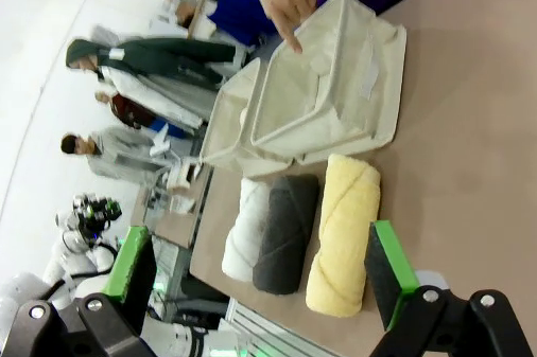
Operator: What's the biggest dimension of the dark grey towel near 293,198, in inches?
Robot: That's around 8.1 inches.
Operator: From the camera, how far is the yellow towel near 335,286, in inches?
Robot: Estimated at 18.3 inches.
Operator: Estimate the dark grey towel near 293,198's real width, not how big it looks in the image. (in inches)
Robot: About 3.1 inches, judging by the image.
